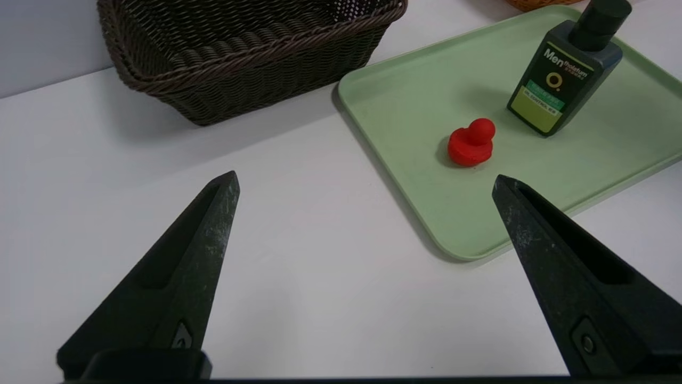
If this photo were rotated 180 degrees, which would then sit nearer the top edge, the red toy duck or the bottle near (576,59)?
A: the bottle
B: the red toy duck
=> B
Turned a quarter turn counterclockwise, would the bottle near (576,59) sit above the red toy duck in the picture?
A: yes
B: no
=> A
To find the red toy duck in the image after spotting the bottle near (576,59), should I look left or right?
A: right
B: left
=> B
